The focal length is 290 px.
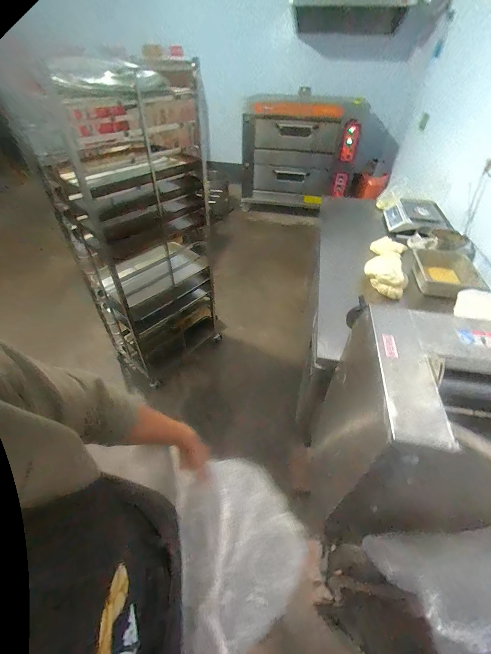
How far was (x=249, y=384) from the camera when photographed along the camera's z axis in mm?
1899

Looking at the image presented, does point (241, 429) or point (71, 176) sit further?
point (241, 429)

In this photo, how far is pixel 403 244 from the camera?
5.459 ft

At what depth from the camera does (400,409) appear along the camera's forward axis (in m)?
0.502

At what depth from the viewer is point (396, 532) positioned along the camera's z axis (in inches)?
27.69

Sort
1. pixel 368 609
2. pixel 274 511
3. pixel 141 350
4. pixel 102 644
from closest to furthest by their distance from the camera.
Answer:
pixel 102 644
pixel 274 511
pixel 368 609
pixel 141 350

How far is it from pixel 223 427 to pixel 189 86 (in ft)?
5.762

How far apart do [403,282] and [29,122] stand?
68.92 inches

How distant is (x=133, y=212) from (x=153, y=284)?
359 mm

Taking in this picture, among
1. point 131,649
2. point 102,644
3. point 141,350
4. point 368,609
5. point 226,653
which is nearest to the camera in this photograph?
point 102,644

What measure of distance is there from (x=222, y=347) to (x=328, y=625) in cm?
150.4

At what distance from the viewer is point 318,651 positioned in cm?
115.2

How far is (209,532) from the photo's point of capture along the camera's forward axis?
612 mm

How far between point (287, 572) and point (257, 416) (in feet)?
3.884

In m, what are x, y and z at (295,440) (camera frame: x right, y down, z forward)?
(0.280, 0.631, 1.583)

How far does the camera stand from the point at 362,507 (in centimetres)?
82.9

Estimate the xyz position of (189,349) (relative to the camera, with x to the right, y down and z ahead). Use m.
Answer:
(-0.409, 0.168, 2.085)

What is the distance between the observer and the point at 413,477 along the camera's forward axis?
76.2 cm

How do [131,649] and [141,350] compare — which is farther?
[141,350]

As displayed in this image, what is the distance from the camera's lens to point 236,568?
57.3 centimetres

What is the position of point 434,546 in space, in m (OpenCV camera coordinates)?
(0.425, 0.494, 0.640)

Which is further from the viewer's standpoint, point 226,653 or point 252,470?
point 252,470

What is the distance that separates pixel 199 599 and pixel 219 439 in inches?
47.19
